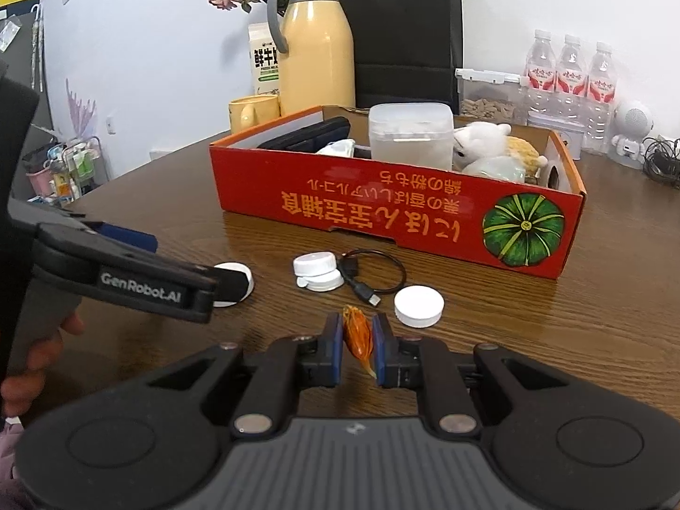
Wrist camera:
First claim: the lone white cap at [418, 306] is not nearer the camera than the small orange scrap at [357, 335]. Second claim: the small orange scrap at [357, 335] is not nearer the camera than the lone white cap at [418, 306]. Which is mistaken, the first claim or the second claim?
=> The second claim
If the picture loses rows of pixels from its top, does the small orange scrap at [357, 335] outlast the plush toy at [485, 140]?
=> Yes
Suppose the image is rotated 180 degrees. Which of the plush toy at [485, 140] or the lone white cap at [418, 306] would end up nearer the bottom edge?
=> The plush toy
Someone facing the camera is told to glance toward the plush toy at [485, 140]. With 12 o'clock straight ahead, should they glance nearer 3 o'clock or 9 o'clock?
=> 9 o'clock
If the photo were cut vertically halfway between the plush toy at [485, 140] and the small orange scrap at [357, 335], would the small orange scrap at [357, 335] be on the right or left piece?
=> Left
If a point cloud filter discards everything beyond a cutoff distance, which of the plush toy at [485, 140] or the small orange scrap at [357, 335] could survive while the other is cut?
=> The small orange scrap
